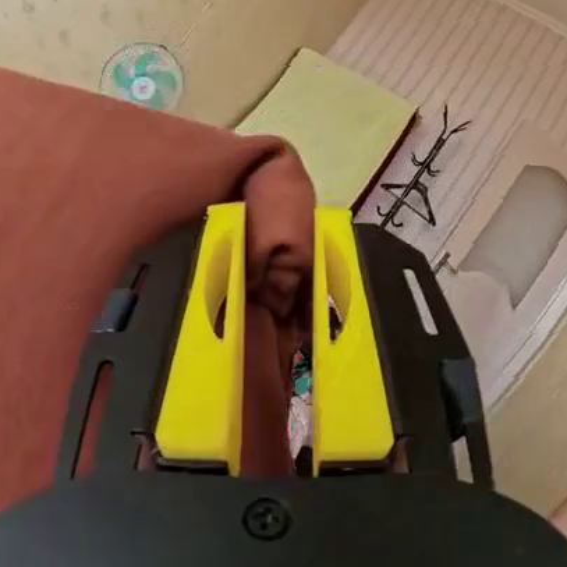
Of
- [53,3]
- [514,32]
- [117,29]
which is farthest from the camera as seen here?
[514,32]

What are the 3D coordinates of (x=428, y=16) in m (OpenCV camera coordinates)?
(1.272, -2.253, 2.724)

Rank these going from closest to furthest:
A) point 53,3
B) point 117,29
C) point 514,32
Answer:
point 53,3, point 117,29, point 514,32

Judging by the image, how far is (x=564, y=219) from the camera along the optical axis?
7.934 feet

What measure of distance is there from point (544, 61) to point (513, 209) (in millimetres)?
1301

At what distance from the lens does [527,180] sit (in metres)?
2.480

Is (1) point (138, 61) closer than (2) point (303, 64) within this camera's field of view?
Yes

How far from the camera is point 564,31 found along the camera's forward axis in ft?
7.572

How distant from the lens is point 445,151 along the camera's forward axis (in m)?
2.715

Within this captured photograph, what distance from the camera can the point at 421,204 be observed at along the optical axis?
2768 millimetres

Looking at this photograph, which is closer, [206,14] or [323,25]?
[206,14]

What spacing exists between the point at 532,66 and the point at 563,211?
1206mm

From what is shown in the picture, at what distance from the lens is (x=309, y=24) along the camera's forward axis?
267.8 centimetres

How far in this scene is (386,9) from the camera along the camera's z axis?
2.841 metres

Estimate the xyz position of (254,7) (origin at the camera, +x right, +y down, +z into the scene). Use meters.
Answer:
(-0.200, -1.795, 2.162)

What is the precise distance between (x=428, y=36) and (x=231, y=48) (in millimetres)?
1720

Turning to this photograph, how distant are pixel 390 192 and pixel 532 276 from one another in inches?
48.58

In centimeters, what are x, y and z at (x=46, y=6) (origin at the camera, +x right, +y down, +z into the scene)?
(-107.6, -117.7, 126.3)

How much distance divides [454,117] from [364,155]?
0.845 meters

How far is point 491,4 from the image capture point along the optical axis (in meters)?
2.525

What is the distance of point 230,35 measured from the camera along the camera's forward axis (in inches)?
86.79

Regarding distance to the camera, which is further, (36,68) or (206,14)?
(206,14)

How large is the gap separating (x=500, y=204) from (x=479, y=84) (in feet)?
3.267
